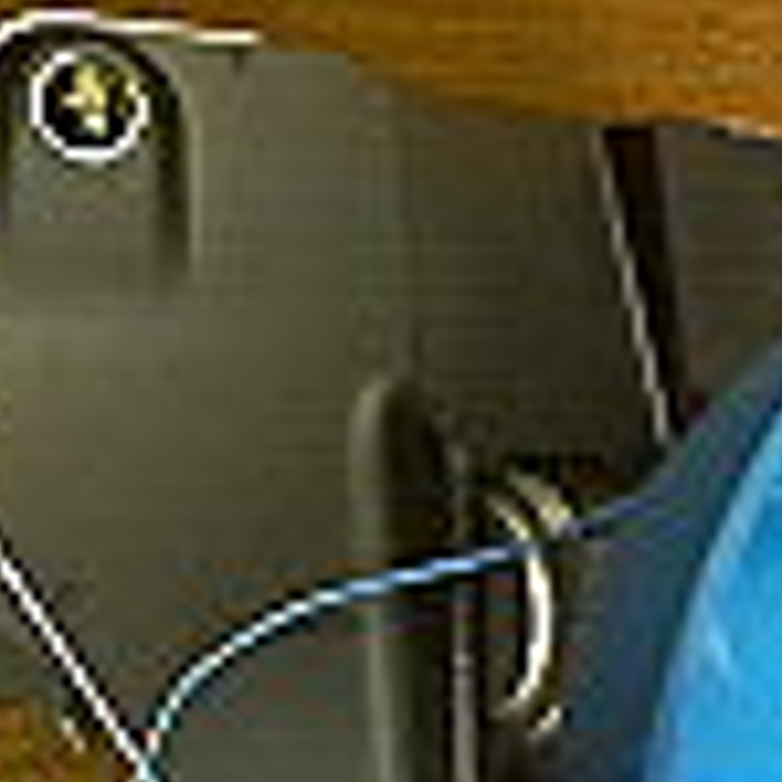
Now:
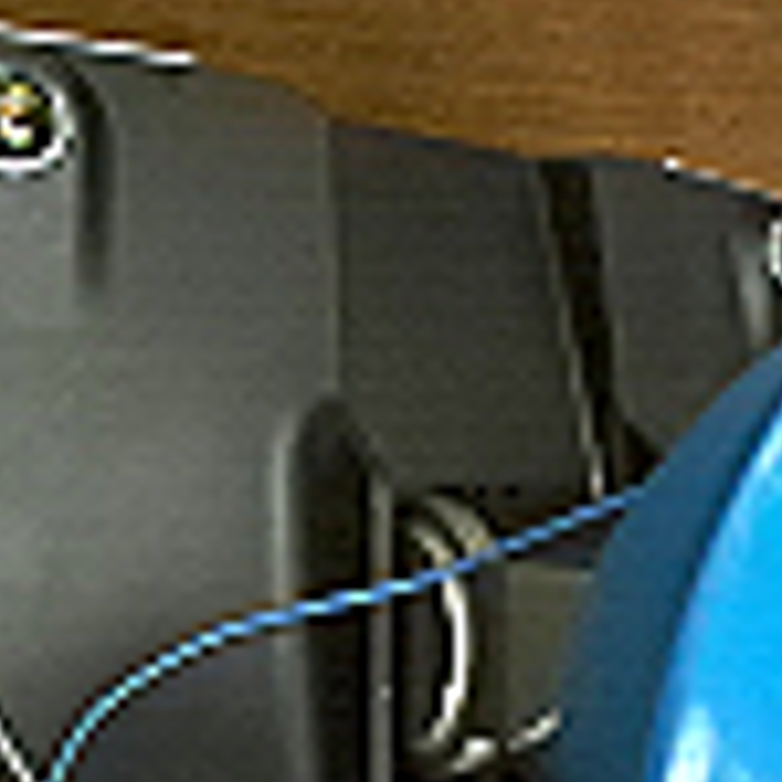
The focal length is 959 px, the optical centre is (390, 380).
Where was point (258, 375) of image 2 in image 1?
[333, 352]
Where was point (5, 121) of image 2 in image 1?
[83, 111]
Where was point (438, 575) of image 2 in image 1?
[522, 544]
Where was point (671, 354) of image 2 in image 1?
[740, 319]
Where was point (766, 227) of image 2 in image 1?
out of view
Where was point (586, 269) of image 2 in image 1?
[653, 236]
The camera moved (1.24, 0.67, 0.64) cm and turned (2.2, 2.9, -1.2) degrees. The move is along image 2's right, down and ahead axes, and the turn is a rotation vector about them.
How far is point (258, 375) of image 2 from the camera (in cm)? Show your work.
Match in image 1: (333, 352)
Lens distortion: small
Corrected for the turn = (333, 352) rotated by (-2.2, -2.9, 1.2) degrees = (284, 387)
Shift in x = 284 − 258 = 26 px
Pixels from centre = 284 − 390 = -106 px
Depth = (focal length × move right − pixels from centre × move ahead) / shift = (959 × 1.24 − (-106) × 0.64) / 26 = (1189.16 − (-67.84)) / 26 = 1257 / 26 = 48.3 cm
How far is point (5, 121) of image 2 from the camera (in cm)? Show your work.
Match in image 1: (83, 111)
Lens distortion: small
Corrected for the turn = (83, 111) rotated by (-2.2, -2.9, 1.2) degrees = (37, 139)
Shift in x = 37 − 5 = 32 px
Pixels from centre = 37 − 390 = -353 px
Depth = (focal length × move right − pixels from centre × move ahead) / shift = (959 × 1.24 − (-353) × 0.64) / 32 = (1189.16 − (-225.92)) / 32 = 1415.08 / 32 = 44.2 cm
